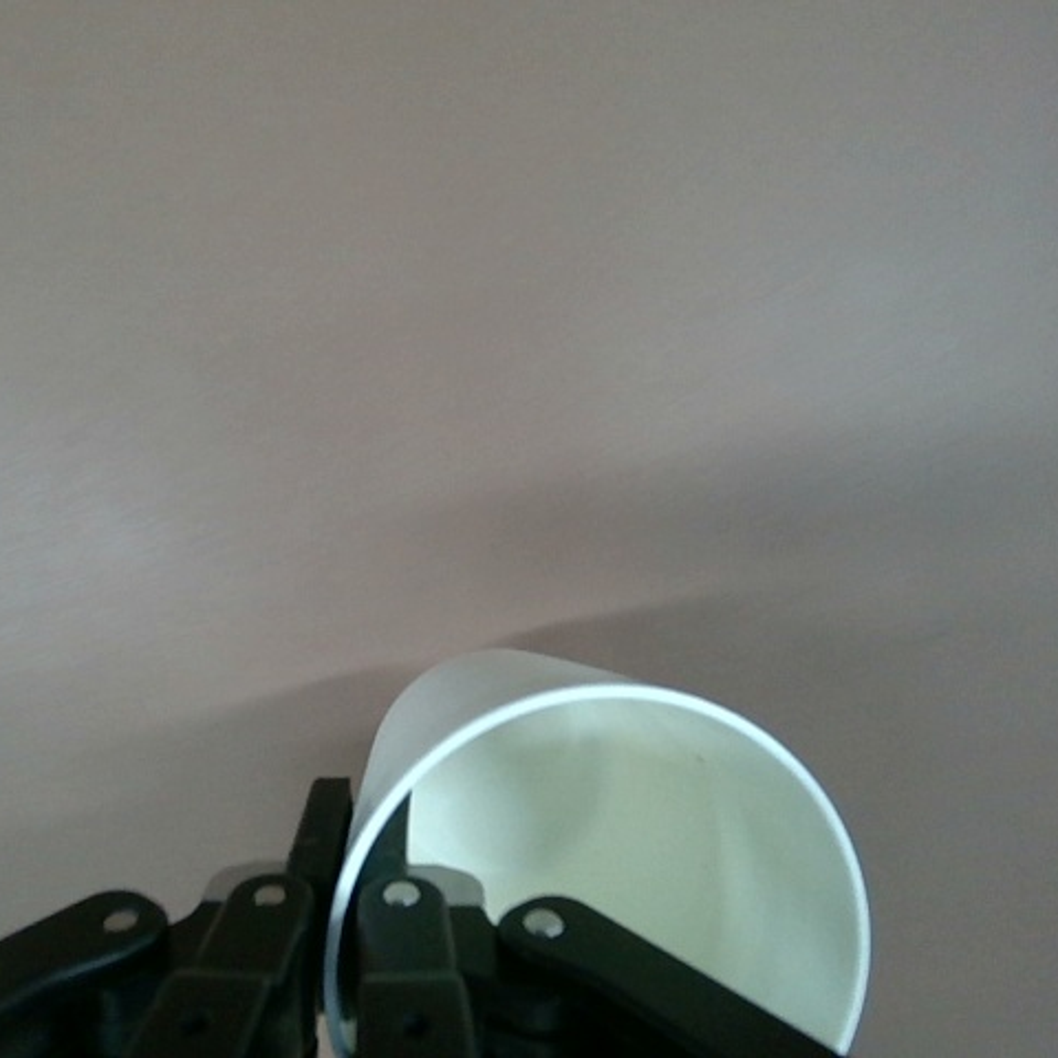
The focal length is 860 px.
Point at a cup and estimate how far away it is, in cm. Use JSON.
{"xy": [552, 776], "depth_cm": 20.2}
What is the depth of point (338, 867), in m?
0.13
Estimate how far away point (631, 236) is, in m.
0.23
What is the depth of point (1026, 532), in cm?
23.7
